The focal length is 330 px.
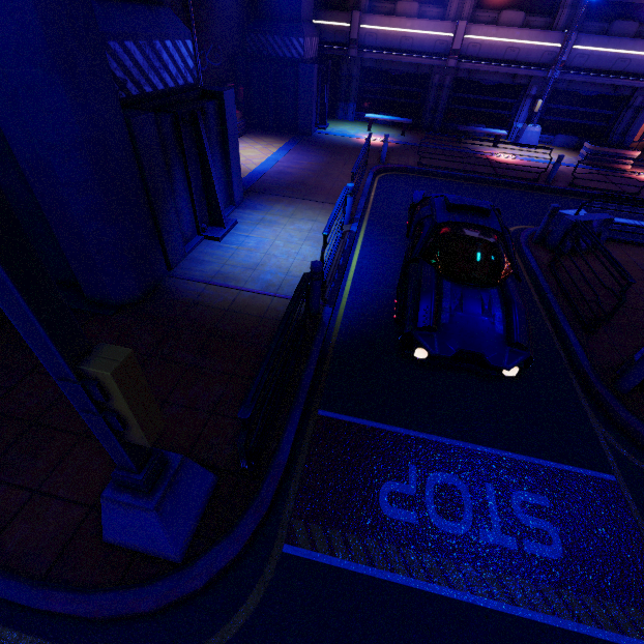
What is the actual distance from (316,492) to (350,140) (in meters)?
16.6

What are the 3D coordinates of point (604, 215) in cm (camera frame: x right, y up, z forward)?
(748, 281, 877)

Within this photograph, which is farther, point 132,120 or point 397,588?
point 132,120

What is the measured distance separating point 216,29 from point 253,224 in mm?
10748

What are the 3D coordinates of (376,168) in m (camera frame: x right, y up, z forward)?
(2.18, 6.16, 13.30)

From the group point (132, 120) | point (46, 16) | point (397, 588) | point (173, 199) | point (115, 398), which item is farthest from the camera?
point (173, 199)

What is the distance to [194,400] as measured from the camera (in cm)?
470

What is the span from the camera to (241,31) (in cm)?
1557

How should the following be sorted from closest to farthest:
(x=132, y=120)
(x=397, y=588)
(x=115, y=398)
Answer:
(x=115, y=398)
(x=397, y=588)
(x=132, y=120)

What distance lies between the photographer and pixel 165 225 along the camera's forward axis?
6.52 m

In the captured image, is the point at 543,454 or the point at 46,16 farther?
the point at 543,454

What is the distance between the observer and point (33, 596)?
3031 millimetres

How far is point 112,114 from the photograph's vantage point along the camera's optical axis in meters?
4.81

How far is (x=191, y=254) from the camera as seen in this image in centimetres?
755

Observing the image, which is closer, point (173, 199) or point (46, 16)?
point (46, 16)

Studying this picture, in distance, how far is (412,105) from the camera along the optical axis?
62.8 ft

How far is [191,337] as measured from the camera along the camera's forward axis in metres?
5.62

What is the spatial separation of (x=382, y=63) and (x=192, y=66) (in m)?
15.0

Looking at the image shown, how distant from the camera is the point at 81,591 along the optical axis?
121 inches

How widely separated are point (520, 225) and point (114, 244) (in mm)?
11172

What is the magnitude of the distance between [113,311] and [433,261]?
575cm

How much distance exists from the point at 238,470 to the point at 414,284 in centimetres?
391

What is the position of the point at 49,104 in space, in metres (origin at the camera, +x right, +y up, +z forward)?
(-3.34, 2.66, 4.07)
